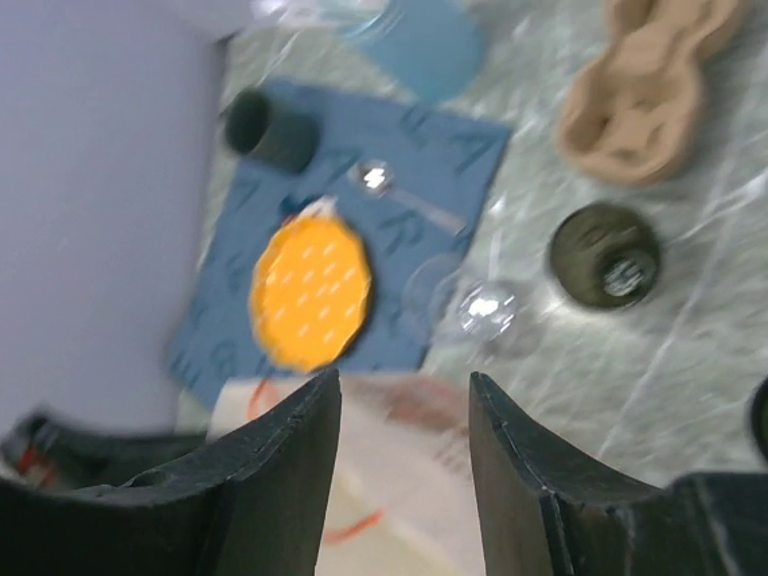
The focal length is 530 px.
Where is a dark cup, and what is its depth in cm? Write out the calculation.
Pixel: (265, 131)
Opposite edges: (228, 111), (312, 156)
Apparent size = √((312 - 228)² + (156 - 111)²) = 95 px
Physical size ≈ 12.1 cm
Depth = focal length · physical size / apparent size = 530 · 12.1 / 95 = 67.5 cm
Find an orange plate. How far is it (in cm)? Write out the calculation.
Pixel: (312, 275)
Opposite edges: (299, 371), (320, 216)
Apparent size = √((320 - 299)² + (371 - 216)²) = 156 px
Physical size ≈ 19.8 cm
Depth = focal length · physical size / apparent size = 530 · 19.8 / 156 = 67.3 cm
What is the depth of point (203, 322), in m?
0.797
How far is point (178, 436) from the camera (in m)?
0.362
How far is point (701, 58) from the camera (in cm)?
42.6
